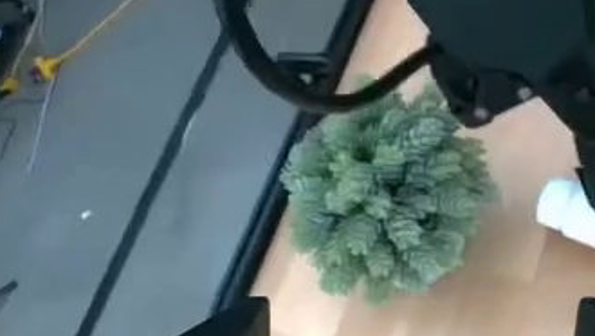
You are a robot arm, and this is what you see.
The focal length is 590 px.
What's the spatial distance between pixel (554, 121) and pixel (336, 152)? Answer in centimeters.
Close to 20.0 cm.
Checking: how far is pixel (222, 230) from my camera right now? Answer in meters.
Around 1.902 m.
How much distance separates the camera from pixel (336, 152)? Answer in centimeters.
Its depth is about 38.8 cm.
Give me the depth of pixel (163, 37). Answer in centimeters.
264.9 cm, roughly.
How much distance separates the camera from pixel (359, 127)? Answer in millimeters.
It's about 405 mm away.
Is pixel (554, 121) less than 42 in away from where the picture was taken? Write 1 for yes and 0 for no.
1
